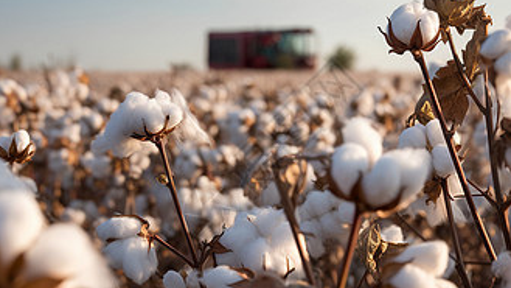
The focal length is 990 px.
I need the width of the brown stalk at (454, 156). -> 0.7cm
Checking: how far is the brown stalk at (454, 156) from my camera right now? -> 104.5cm
